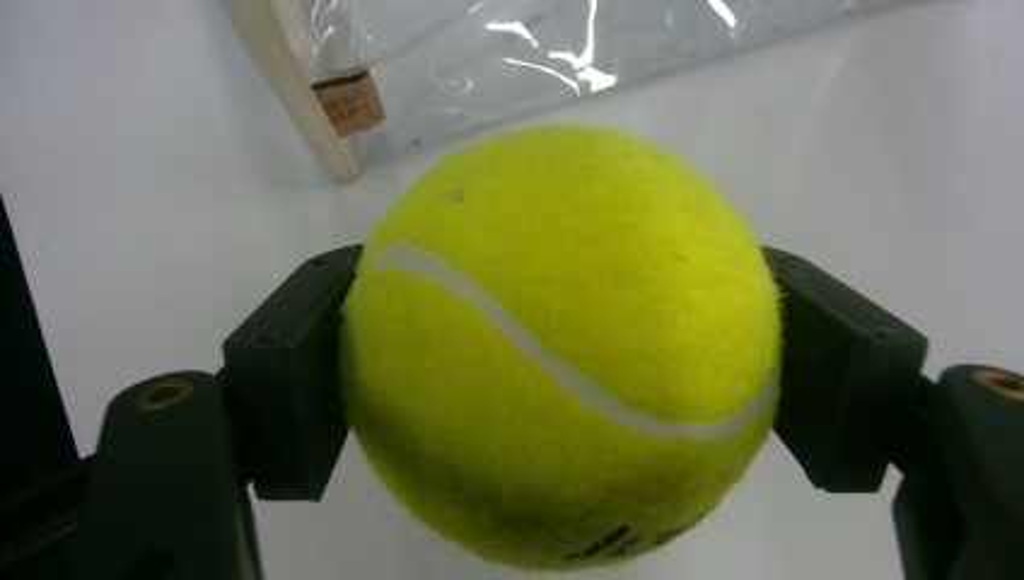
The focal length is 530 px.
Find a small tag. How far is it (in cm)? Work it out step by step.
Location: (346, 95)
Edge pixels: (326, 111), (376, 93)
Size in the image = √((376 - 326)² + (111 - 93)²) = 53 px
True size ≈ 1.7 cm
Depth = focal length · true size / size in the image = 530 · 1.7 / 53 = 17.0 cm
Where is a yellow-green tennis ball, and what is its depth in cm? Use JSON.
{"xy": [559, 329], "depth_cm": 6.6}
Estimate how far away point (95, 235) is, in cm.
21.6
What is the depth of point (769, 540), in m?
0.197
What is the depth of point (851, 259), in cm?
19.6
